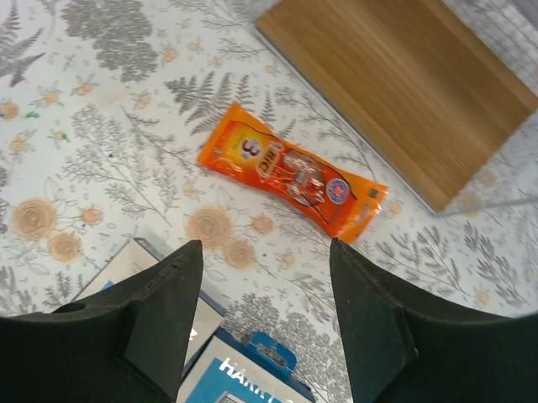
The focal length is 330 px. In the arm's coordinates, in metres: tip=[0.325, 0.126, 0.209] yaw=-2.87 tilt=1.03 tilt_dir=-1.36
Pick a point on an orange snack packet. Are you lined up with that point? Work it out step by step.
Orange snack packet: pixel (340, 201)
Going straight down, the gripper lands at: (248, 253)
Error right in the image ~ 0.090 m
Error up in the image ~ 0.053 m
Image right, in the arm's axes = (cos(yaw), sin(yaw)) = (cos(-2.87), sin(-2.87)) = (-0.963, -0.268)
Image up, in the arm's axes = (-sin(yaw), cos(yaw)) = (0.268, -0.963)
Move = error right * image right + error up * image up = 0.090 * (-0.963, -0.268) + 0.053 * (0.268, -0.963) = (-0.072, -0.075) m
New position = tip + move = (0.325, 0.126) + (-0.072, -0.075) = (0.253, 0.051) m
Length of the move = sqrt((-0.072)**2 + (-0.075)**2) = 0.104 m
Lined up (within 0.02 m)? 0.104 >= 0.02, so no
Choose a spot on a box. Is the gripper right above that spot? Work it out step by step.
Box: pixel (137, 255)
Going straight down, the gripper lands at: (248, 253)
Error right in the image ~ -0.101 m
Error up in the image ~ -0.003 m
Image right, in the arm's axes = (cos(yaw), sin(yaw)) = (cos(-2.87), sin(-2.87)) = (-0.963, -0.268)
Image up, in the arm's axes = (-sin(yaw), cos(yaw)) = (0.268, -0.963)
Move = error right * image right + error up * image up = -0.101 * (-0.963, -0.268) + (-0.003) * (0.268, -0.963) = (0.096, 0.030) m
New position = tip + move = (0.325, 0.126) + (0.096, 0.030) = (0.421, 0.156) m
Length of the move = sqrt(0.096**2 + 0.030**2) = 0.101 m
Lined up (within 0.02 m)? 0.101 >= 0.02, so no
